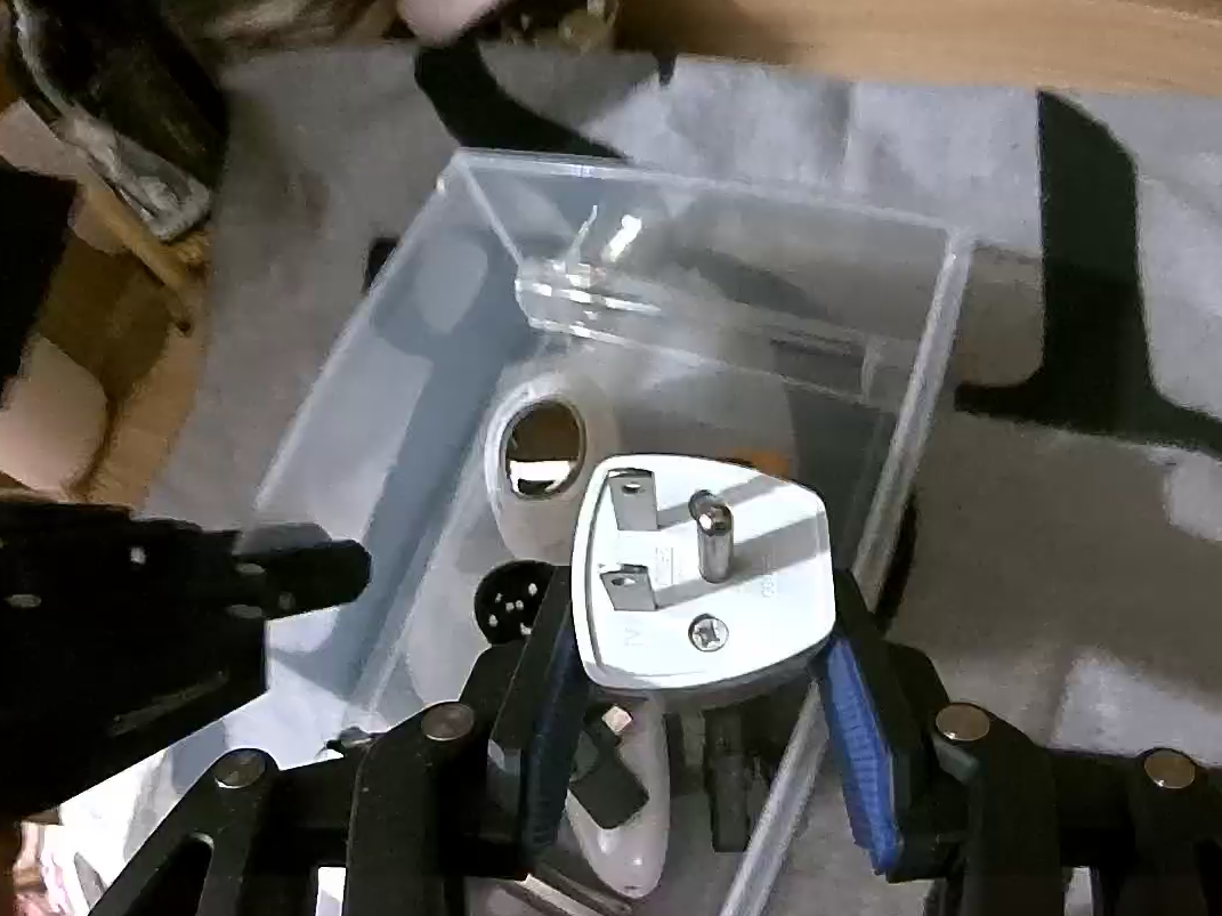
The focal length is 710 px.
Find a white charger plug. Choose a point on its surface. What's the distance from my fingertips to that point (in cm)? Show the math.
Where the fingertips would meet: at (707, 613), depth ~ 12.9 cm
White charger plug: at (699, 566), depth ~ 10.7 cm
Ahead = object depth - fingertip depth = 10.7 - 12.9 = -2.2 cm
Right of the fingertips ~ -0.1 cm
Down from the fingertips ~ -1.4 cm
Straight-line distance = sqrt(ahead**2 + right**2 + down**2) = sqrt((-2.2)**2 + (-0.1)**2 + (-1.4)**2) = 2.6 cm
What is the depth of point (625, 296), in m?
0.26
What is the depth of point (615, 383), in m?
0.25
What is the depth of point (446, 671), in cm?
21.4
